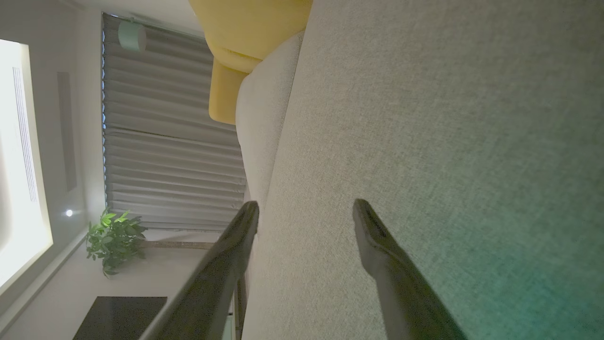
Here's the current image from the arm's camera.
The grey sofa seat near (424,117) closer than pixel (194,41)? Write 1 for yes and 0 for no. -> 1
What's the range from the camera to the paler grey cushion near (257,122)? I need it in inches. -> Roughly 28.8 in
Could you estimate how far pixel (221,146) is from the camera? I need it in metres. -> Roughly 3.644 m
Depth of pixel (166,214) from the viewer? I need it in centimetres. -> Roughly 383.4 cm
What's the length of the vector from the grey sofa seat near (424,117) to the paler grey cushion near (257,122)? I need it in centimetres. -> Roughly 66.9 cm
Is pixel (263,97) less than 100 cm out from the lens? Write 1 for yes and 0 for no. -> 1
